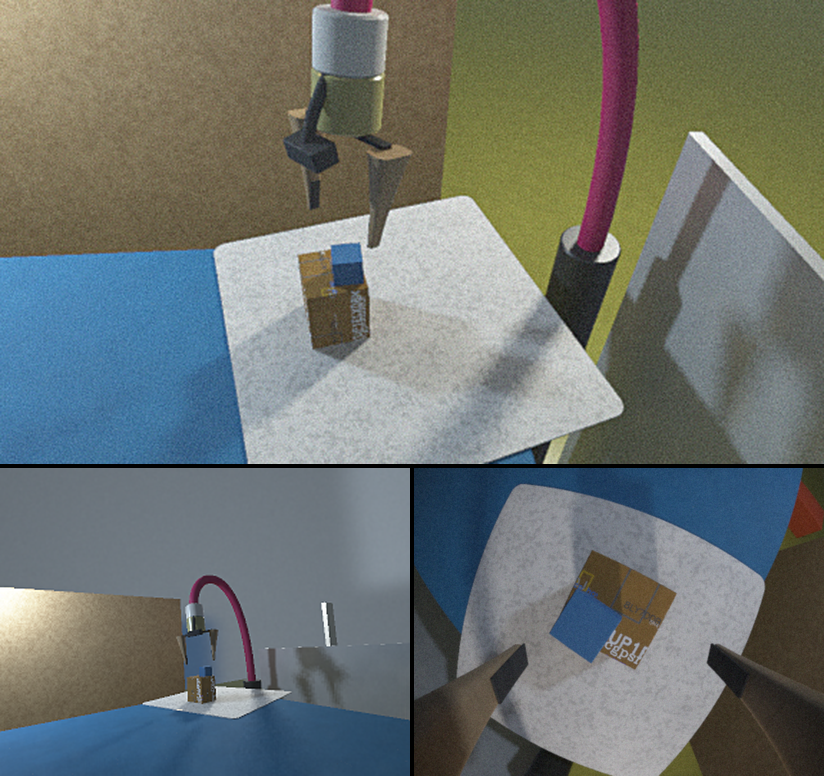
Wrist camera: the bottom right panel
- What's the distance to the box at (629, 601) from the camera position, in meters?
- The depth is 0.153 m.
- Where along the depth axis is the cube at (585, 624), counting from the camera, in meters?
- Looks like 0.120 m.
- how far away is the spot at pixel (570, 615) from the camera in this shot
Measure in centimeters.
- Around 12.0 cm.
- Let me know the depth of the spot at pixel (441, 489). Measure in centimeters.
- Maybe 23.1 cm.
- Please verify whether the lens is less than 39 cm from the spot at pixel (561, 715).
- Yes.
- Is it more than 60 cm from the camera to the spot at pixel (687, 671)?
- No.
